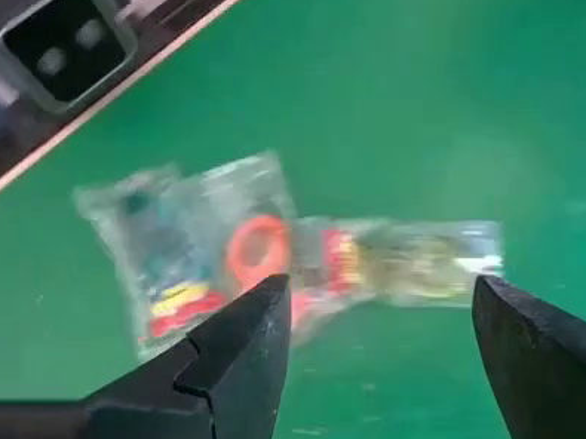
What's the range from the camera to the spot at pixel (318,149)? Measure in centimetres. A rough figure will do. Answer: 20 cm or so.
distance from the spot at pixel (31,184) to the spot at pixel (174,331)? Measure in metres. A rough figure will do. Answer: Approximately 0.09 m.
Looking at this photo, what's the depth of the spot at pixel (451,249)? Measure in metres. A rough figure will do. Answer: I'd say 0.19 m.
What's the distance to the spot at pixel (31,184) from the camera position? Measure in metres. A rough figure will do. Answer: Approximately 0.21 m.
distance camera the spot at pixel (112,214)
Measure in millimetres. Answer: The camera is 198 mm from the spot at pixel (112,214).
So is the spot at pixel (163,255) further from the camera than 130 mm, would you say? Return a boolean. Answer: true
